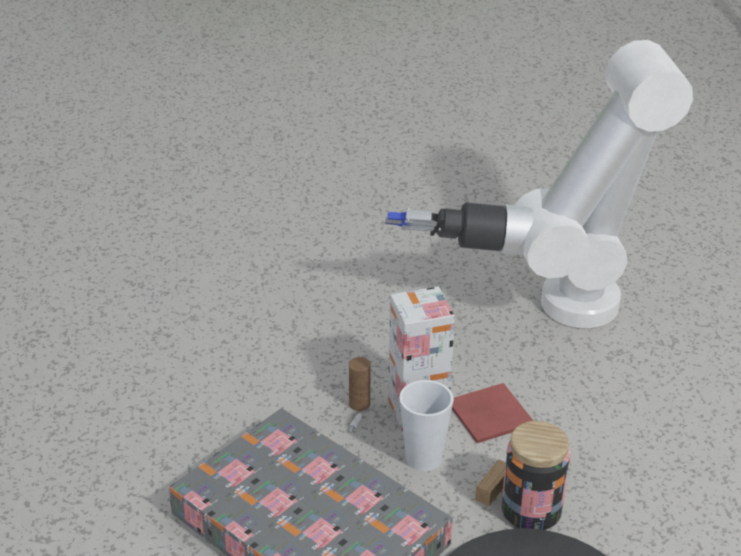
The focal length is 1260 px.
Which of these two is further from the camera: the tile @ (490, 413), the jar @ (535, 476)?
the tile

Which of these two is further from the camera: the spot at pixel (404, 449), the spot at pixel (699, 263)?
the spot at pixel (699, 263)

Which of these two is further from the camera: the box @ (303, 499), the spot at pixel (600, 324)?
the spot at pixel (600, 324)

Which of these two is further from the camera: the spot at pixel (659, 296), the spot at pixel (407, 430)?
the spot at pixel (659, 296)

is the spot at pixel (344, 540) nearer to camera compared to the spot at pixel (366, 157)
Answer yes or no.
yes

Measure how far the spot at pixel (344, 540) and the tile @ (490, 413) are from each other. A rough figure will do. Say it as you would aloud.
thirty-five centimetres

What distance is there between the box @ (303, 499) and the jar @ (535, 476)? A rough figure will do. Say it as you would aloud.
thirty centimetres

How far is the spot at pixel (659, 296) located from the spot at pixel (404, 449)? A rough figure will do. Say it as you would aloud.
fifty-five centimetres

